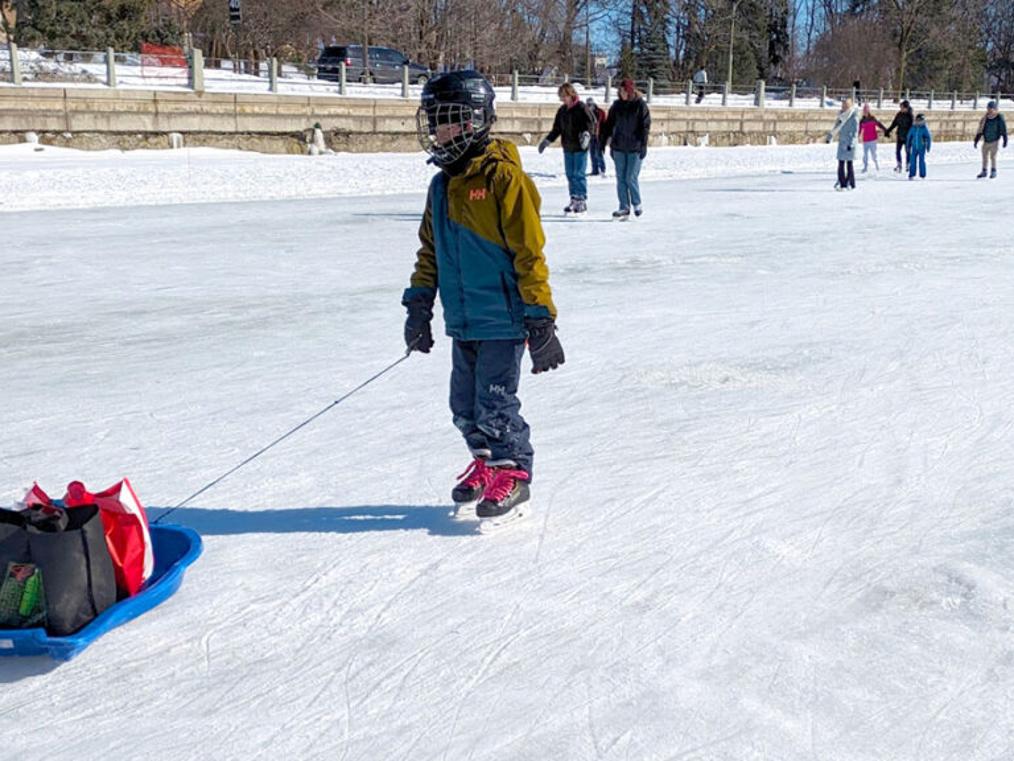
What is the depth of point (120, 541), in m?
2.547
